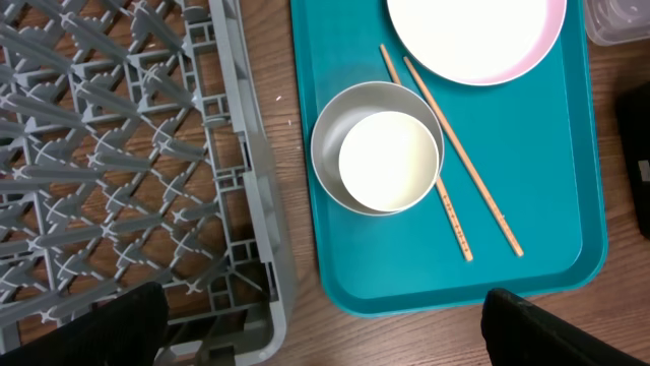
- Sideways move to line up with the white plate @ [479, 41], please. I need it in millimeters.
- Right by 162 mm
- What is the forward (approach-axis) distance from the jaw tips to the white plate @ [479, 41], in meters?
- 0.304 m
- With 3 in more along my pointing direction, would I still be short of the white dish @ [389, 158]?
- Yes
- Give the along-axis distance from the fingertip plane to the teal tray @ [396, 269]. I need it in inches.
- 7.8 in
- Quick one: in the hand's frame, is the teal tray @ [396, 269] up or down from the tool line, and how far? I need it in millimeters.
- Down by 158 mm
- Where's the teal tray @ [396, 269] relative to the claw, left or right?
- Right
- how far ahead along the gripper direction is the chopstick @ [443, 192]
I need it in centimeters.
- 23.2 cm
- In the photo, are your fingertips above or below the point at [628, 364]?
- Above
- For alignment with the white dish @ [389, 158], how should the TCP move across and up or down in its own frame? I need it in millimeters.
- Right by 50 mm, then down by 22 mm
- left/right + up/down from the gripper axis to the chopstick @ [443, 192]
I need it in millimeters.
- Right by 122 mm, then down by 86 mm
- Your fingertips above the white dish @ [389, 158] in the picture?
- No
